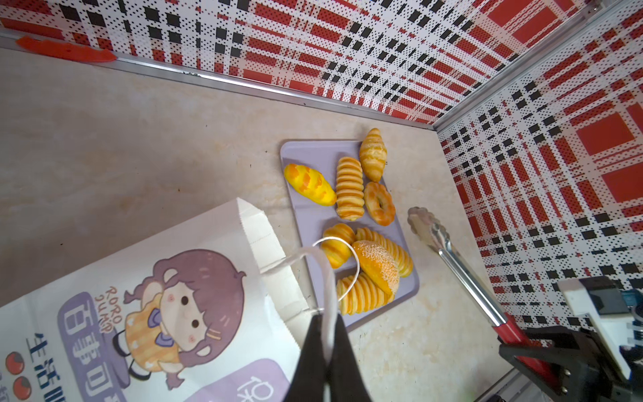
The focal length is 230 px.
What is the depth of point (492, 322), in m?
0.316
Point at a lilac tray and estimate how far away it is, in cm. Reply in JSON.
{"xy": [315, 154], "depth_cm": 53.1}
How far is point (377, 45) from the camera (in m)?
0.537
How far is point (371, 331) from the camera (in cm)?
45.3
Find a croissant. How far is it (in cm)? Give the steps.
Location: (371, 149)
Edge pixels: (359, 155), (386, 155)
Apparent span = 386 - 359 = 27 px
Real span ≈ 6.8 cm
Distance = focal length × real span / apparent span = 230 × 6.8 / 27 = 57.9 cm
